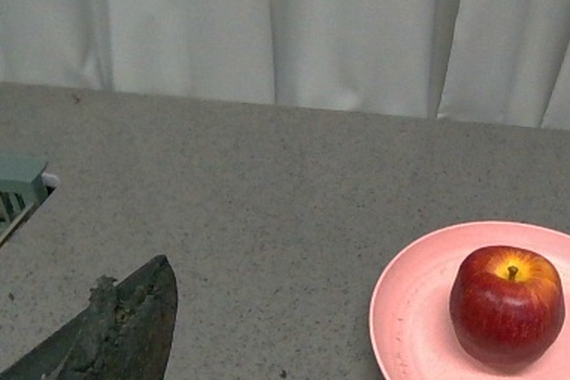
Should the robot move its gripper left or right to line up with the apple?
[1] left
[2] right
[2]

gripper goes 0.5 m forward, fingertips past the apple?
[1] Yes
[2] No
[1]

